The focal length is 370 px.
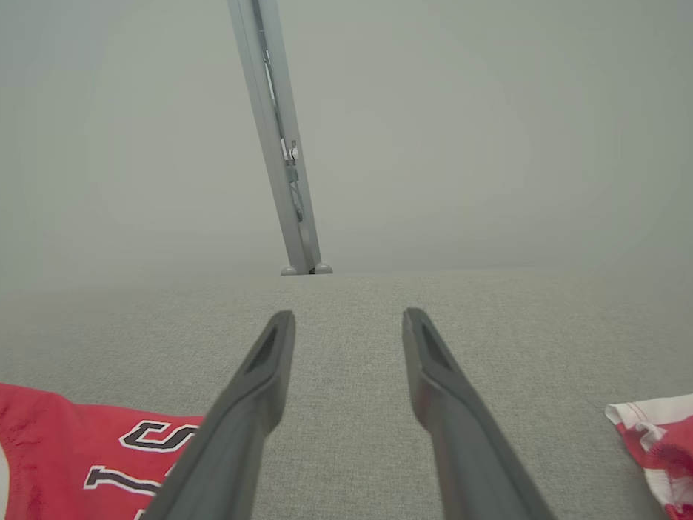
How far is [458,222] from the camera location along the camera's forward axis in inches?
28.53

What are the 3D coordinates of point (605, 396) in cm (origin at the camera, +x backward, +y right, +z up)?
(-26.3, 19.4, -10.2)

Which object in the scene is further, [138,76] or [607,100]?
[138,76]

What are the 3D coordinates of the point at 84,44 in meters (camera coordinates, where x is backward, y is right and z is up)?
(-0.681, -0.482, 0.398)

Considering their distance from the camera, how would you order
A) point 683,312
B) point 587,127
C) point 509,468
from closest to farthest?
point 509,468
point 683,312
point 587,127

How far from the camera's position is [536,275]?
0.448m

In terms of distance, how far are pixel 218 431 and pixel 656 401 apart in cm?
31.1

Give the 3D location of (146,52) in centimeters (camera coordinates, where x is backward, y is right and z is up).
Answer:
(-67.1, -35.8, 37.2)

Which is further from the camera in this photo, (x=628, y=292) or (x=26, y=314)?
(x=26, y=314)

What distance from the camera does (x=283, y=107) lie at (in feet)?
2.254

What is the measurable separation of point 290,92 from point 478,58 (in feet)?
1.044

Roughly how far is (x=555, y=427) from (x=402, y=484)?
0.378ft

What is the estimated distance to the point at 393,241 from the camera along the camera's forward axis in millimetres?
769

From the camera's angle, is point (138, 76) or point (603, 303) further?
point (138, 76)

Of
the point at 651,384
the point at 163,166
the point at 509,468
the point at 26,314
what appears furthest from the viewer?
the point at 163,166

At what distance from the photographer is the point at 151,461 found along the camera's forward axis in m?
0.202

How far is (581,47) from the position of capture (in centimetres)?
56.4

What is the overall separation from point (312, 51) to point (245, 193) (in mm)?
292

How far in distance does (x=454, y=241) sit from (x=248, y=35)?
1.720 ft

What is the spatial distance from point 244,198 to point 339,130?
0.242 meters

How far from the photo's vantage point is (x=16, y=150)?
2.642 ft

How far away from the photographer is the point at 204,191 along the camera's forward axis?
2.551 feet

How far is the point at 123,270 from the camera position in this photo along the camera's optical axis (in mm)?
915
